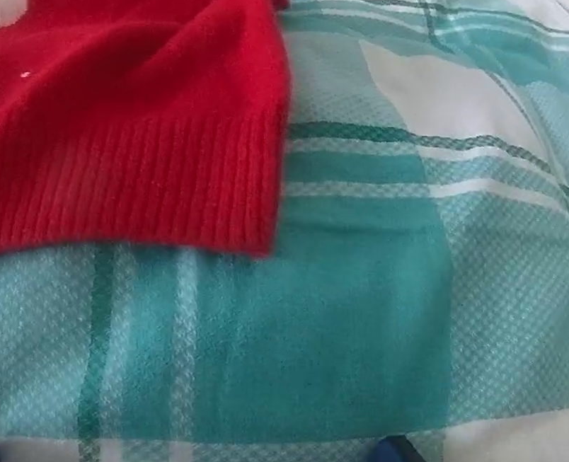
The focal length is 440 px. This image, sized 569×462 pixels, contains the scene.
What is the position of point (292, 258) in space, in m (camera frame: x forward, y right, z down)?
(0.111, 0.002, 0.007)

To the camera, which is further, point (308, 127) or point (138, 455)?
point (308, 127)

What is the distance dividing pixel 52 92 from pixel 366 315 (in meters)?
0.118

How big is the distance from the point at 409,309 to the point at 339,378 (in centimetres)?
2.7

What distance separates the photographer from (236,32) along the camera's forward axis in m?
0.151

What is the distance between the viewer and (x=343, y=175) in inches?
5.12

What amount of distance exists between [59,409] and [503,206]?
0.462 feet

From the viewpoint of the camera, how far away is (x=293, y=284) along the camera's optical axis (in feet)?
0.348

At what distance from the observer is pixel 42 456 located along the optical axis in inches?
2.76

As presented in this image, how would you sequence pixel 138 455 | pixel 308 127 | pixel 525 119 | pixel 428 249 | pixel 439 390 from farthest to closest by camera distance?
pixel 525 119 → pixel 308 127 → pixel 428 249 → pixel 439 390 → pixel 138 455

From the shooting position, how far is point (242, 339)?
9.5 centimetres

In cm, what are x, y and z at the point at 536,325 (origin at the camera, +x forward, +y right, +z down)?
(11.0, 7.5, 2.3)

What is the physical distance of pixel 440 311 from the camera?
108mm

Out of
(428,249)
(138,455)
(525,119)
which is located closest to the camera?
(138,455)

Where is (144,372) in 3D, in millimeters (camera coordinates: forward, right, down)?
(87, -30, 30)

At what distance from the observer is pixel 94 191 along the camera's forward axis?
0.361ft

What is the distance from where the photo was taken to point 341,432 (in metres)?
0.086

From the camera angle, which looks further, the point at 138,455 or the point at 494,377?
the point at 494,377

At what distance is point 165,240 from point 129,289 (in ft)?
0.051

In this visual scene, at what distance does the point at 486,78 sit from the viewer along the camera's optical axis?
198 mm

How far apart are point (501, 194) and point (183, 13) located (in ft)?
0.502

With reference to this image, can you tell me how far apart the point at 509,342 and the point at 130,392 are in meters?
0.098

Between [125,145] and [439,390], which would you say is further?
[125,145]
